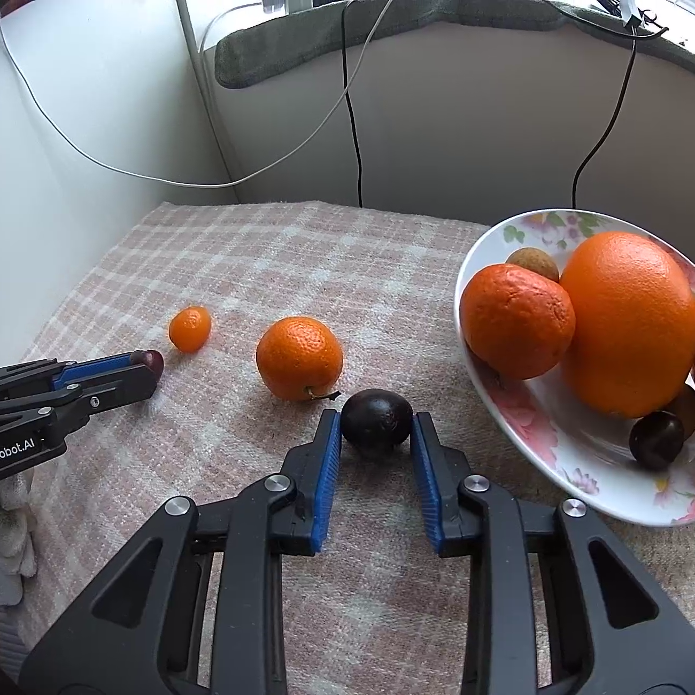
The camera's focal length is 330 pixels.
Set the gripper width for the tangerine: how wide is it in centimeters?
3.7 cm.
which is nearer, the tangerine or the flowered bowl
The flowered bowl.
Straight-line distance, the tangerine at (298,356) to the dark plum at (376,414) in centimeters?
3.7 cm.
